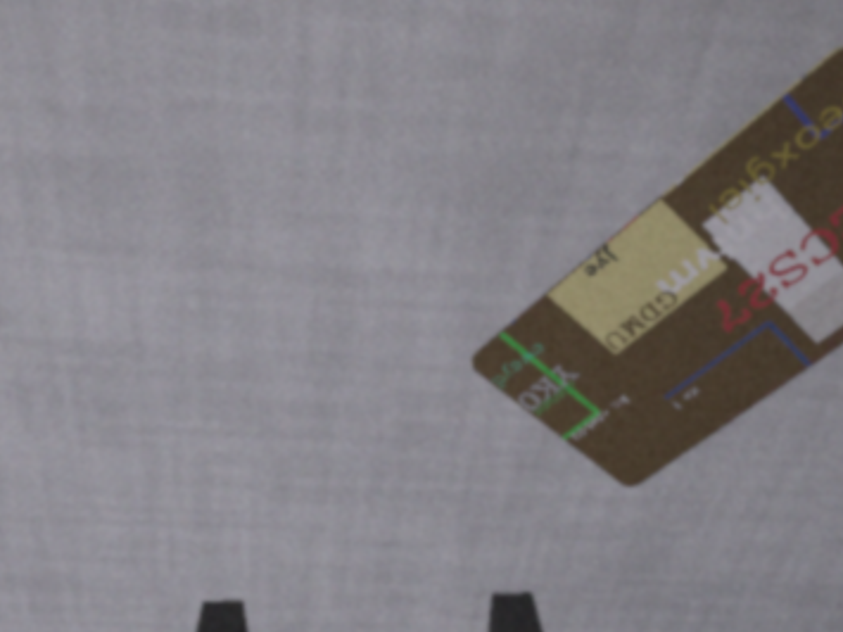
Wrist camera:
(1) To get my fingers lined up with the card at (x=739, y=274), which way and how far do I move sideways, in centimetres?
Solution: right 7.2
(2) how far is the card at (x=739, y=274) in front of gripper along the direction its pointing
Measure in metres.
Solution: 0.069
